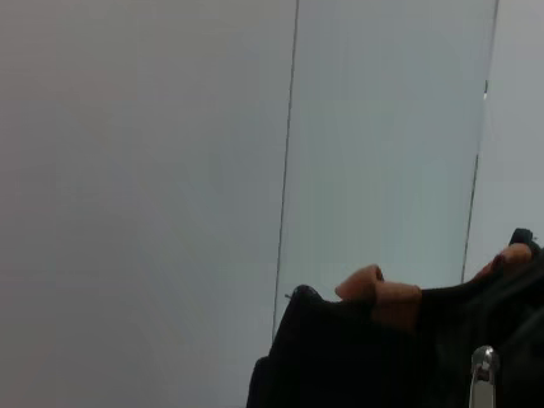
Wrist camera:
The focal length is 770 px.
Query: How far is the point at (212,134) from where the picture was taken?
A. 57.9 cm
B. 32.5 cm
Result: A
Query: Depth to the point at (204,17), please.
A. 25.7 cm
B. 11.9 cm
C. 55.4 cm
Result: C
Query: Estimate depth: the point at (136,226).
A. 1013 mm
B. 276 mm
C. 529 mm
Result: C
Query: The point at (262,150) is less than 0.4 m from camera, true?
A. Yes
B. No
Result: B
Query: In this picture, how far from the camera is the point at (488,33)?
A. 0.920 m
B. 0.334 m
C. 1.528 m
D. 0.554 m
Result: A
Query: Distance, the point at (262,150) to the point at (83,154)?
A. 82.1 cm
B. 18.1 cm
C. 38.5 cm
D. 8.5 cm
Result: B
